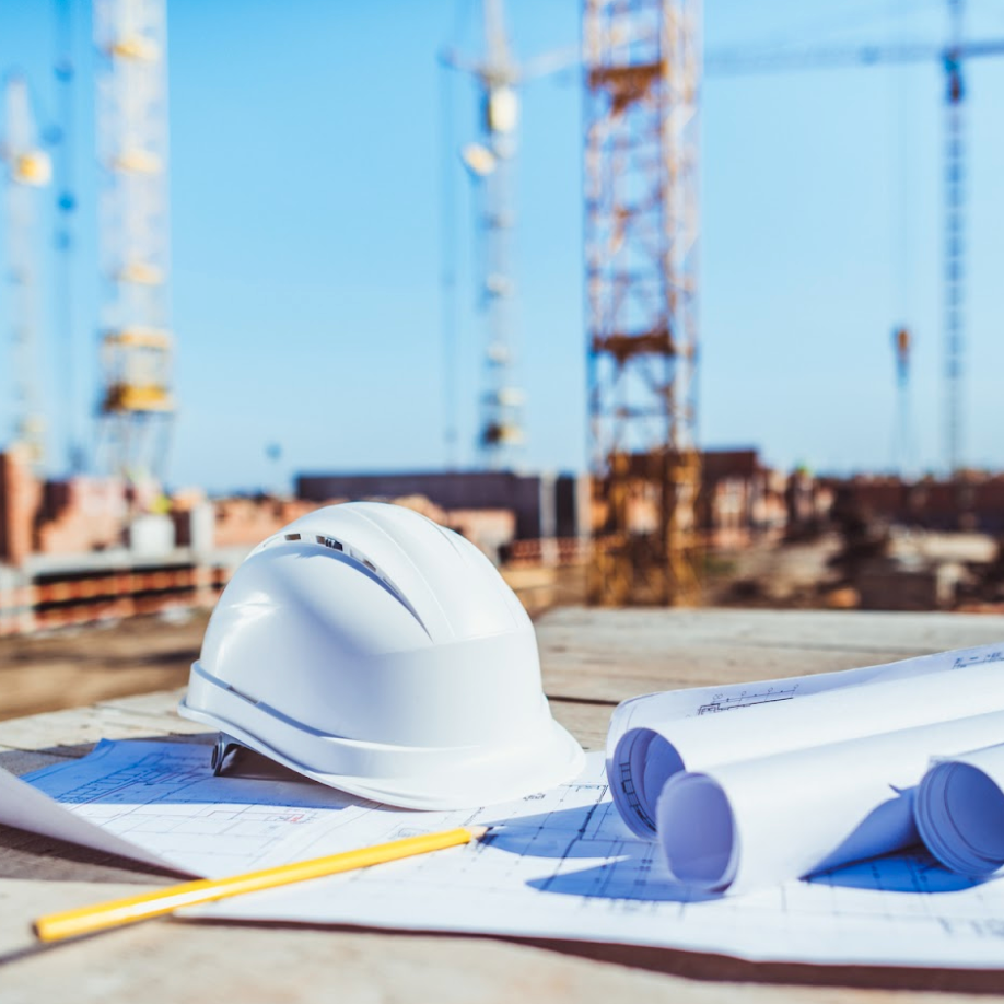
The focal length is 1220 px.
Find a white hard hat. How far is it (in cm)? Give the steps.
Position in the image: (382, 665)
Edge pixels: (222, 594), (580, 754)
Span in the image = √((580 - 222)² + (754 - 594)²) = 392 px
Physical span ≈ 22.7 cm
Depth = focal length × physical span / span in the image = 1220 × 22.7 / 392 = 70.6 cm
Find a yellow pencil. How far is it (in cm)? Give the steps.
Position in the image: (241, 884)
Edge pixels: (32, 932), (486, 829)
Span in the image = √((486 - 32)² + (932 - 829)²) = 466 px
Physical span ≈ 18.6 cm
Depth = focal length × physical span / span in the image = 1220 × 18.6 / 466 = 48.7 cm
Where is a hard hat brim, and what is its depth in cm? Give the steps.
Position in the image: (384, 789)
Edge pixels: (183, 716), (568, 778)
Span in the image = √((568 - 183)² + (778 - 716)²) = 390 px
Physical span ≈ 22.3 cm
Depth = focal length × physical span / span in the image = 1220 × 22.3 / 390 = 69.8 cm
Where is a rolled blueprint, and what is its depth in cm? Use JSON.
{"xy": [857, 715], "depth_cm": 63.4}
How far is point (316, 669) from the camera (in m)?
0.696
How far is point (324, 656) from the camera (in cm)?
69.4
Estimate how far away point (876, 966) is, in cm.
43.8
